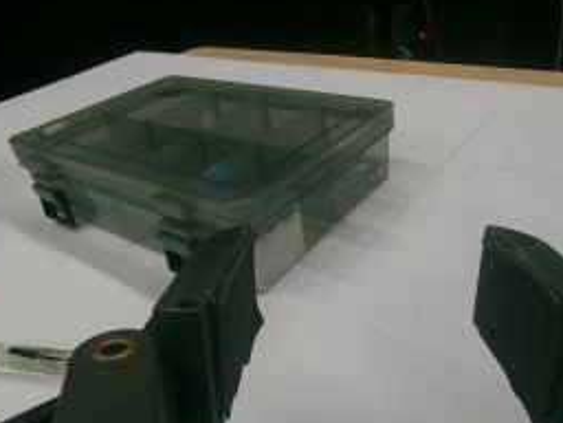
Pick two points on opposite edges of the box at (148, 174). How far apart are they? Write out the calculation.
Actual size ≈ 20.6 cm
Edge pixels: (18, 159), (361, 199)
Size in the image = √((361 − 18)² + (199 − 159)²) = 345 px
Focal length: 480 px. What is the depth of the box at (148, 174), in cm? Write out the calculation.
Depth = focal length × actual size ÷ size in the image = 480 × 20.6 ÷ 345 = 28.7 cm
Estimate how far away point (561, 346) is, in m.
0.074
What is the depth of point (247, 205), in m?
0.196
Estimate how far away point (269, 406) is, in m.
0.173
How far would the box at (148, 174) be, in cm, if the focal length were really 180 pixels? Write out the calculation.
Depth = focal length × actual size ÷ size in the image = 180 × 20.6 ÷ 345 = 10.7 cm
